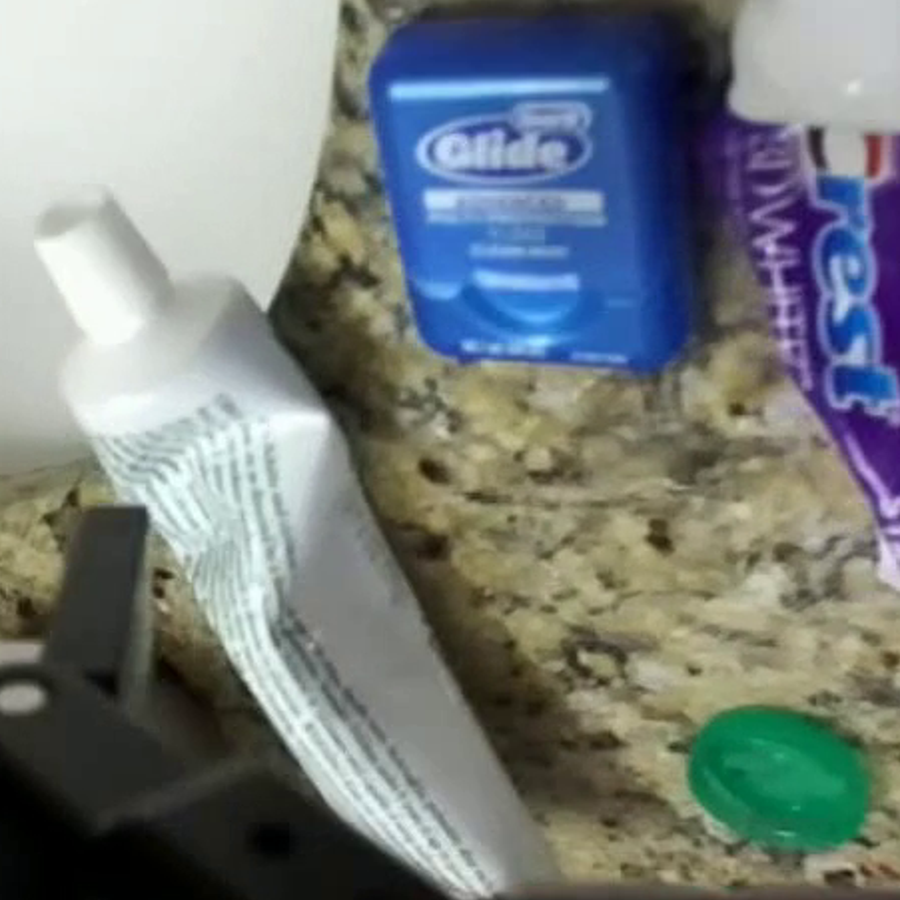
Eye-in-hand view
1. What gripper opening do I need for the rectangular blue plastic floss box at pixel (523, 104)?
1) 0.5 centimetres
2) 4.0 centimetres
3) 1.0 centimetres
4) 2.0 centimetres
2) 4.0 centimetres
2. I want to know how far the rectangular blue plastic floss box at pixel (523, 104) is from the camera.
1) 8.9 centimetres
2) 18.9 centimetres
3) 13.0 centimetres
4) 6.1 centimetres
2) 18.9 centimetres
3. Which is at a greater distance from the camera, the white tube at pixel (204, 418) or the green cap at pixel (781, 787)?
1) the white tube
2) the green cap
2) the green cap
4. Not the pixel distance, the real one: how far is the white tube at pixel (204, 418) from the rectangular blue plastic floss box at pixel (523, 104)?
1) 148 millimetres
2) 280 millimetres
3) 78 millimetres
3) 78 millimetres
